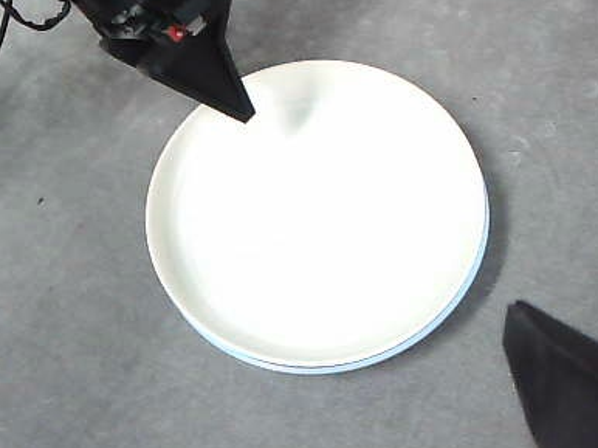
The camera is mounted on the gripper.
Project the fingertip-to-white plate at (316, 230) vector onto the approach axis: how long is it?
approx. 28.8 centimeters
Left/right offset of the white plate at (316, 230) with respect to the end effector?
4.3 centimeters right
